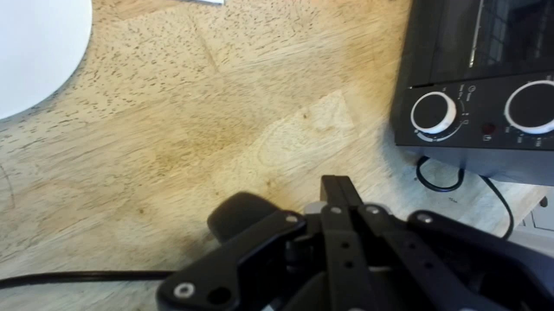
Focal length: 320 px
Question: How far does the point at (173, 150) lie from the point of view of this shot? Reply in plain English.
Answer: Measured from the camera, the point at (173, 150) is 27.6 centimeters away.

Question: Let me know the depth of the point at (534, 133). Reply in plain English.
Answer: From where the picture was taken, the point at (534, 133) is about 26.5 centimeters away.

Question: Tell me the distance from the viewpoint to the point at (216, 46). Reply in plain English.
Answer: Seen from the camera, the point at (216, 46) lies at a depth of 29.1 centimeters.

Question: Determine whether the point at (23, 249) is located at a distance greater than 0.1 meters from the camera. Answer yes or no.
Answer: yes

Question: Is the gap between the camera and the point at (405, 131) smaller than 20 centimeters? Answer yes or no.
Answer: no

